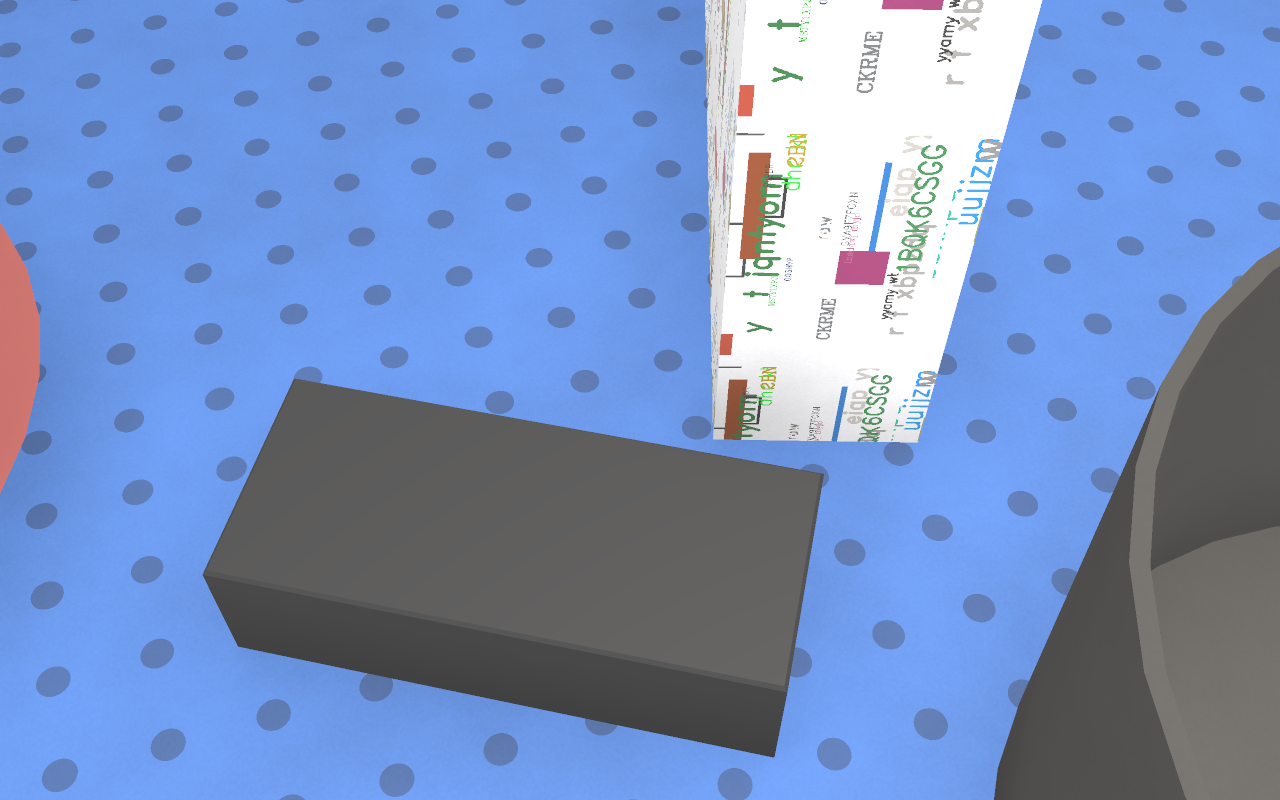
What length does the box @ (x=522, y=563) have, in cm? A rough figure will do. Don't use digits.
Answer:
twelve centimetres
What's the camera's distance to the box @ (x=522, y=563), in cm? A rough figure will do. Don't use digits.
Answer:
twenty-nine centimetres
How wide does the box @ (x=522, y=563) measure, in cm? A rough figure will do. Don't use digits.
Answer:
six centimetres
